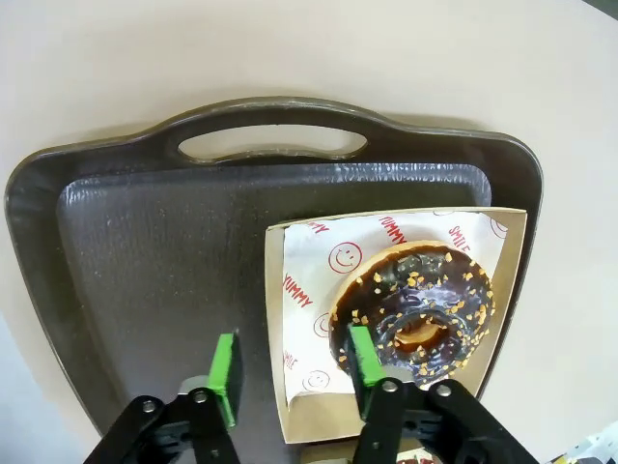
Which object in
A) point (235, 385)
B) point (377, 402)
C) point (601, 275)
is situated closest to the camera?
point (377, 402)

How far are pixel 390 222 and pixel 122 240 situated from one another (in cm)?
14.3

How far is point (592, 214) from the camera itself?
21.0 cm

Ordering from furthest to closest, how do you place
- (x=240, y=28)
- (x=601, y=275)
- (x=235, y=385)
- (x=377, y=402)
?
(x=601, y=275) > (x=240, y=28) > (x=235, y=385) > (x=377, y=402)

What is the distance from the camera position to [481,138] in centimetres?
15.3

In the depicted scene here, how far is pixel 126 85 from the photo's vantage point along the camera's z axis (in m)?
0.147

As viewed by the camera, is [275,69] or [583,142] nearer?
[275,69]

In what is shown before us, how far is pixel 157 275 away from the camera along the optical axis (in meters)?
0.186

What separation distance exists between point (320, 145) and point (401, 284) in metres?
0.078

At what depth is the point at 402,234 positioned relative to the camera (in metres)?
0.173

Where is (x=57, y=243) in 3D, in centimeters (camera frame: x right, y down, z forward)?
(-14.0, 0.2, 16.6)

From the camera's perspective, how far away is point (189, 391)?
3.90 inches

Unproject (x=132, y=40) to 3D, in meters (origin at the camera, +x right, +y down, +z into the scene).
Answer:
(-0.084, -0.098, 0.139)

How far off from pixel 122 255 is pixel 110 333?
2.35 inches

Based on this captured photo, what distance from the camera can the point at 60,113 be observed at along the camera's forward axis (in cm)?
14.6

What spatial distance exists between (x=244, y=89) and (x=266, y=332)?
5.46 inches

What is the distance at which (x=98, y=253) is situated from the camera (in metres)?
0.176

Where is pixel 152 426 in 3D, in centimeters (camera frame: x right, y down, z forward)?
(-4.2, 5.2, 8.2)

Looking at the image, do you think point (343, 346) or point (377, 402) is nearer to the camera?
point (377, 402)

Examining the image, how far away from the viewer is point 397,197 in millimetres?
185

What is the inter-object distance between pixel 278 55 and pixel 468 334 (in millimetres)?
176

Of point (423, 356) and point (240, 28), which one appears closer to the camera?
point (240, 28)

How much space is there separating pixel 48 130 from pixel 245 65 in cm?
11.3
